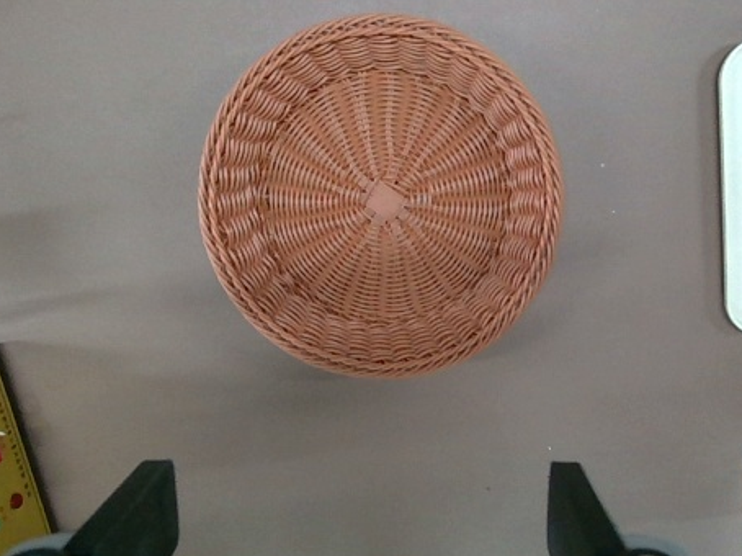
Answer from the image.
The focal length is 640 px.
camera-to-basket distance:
55 cm
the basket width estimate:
29 cm
